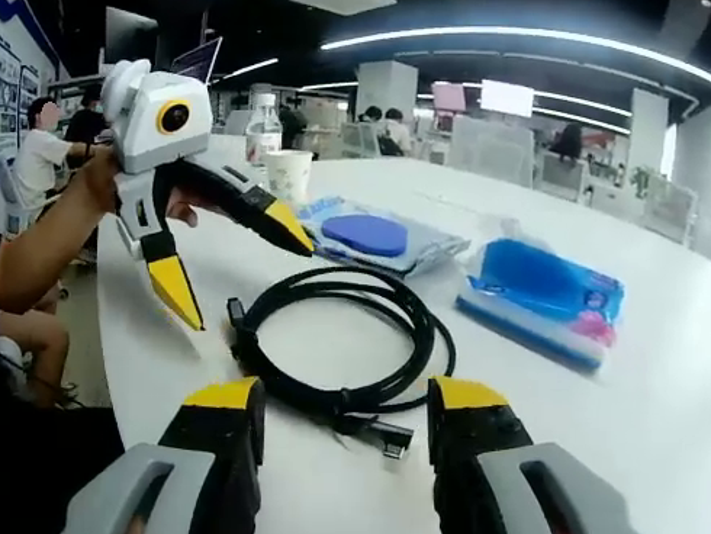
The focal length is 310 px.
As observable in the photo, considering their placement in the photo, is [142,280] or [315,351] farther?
[142,280]

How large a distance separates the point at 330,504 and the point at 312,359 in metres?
0.094

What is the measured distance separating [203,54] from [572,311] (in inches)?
39.54

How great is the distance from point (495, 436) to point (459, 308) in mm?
181

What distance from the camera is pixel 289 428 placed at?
0.135 meters

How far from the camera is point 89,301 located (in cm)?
126.3

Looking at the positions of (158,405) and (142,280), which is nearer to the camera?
(158,405)

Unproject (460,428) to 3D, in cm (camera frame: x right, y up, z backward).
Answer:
(3.1, -4.7, -7.7)

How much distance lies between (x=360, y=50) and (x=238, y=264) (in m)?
5.214

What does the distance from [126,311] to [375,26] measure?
4941 mm

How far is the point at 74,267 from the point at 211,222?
2.151 meters

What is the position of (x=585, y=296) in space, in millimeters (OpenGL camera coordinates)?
(179, -26, -190)

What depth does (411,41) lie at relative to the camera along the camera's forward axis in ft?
12.420

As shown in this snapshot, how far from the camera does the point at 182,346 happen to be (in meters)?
0.174

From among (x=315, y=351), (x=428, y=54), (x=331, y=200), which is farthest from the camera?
(x=428, y=54)

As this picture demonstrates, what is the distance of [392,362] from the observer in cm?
18.6

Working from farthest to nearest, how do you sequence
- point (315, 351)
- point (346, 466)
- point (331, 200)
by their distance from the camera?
point (331, 200) → point (315, 351) → point (346, 466)

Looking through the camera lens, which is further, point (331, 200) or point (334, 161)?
point (334, 161)

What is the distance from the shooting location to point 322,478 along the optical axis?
0.369 feet

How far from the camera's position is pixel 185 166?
20.6 centimetres

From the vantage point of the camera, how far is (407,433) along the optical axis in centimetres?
12.8

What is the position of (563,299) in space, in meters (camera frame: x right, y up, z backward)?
(0.162, -0.028, -0.200)

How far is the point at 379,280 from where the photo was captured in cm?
27.8
